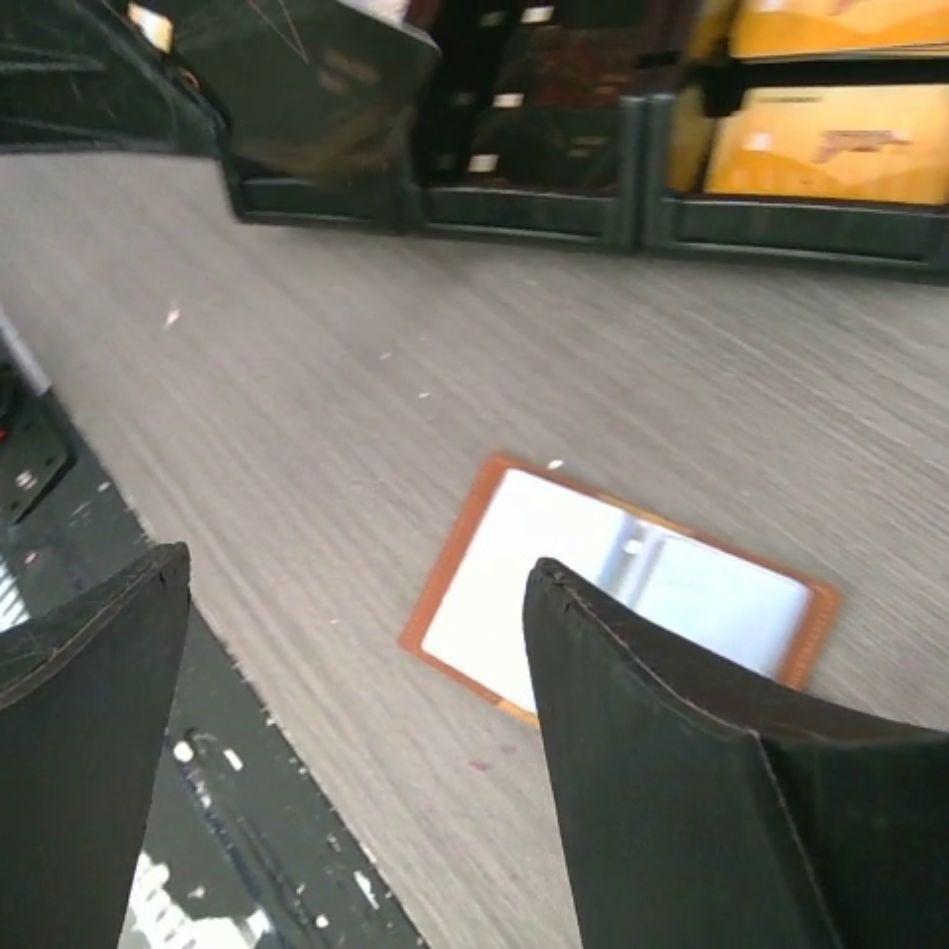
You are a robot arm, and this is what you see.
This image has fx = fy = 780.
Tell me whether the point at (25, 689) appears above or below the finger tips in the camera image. Below
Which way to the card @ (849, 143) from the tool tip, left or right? Right
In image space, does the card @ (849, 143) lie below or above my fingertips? Above
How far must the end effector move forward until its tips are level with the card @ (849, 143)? Approx. 23.5 cm
